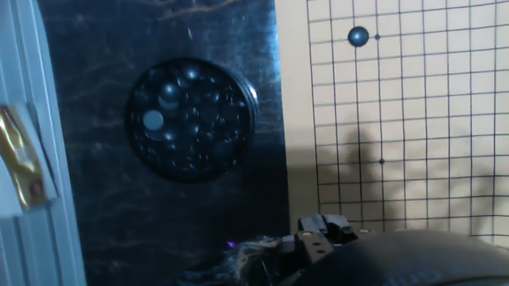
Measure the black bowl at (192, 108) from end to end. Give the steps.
Actual size: about 12.9 cm
Edges: (129, 95), (248, 146)
Size in pixels = sqrt((248 - 129)^2 + (146 - 95)^2) = 129 px
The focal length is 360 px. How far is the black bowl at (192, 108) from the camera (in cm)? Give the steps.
Depth = focal length * actual size / size in pixels = 360 * 12.9 / 129 = 36.0 cm
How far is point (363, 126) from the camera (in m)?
0.396
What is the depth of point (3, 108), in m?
0.385
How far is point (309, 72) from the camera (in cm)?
39.3
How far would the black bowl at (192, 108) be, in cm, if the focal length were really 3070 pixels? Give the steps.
Depth = focal length * actual size / size in pixels = 3070 * 12.9 / 129 = 307.0 cm
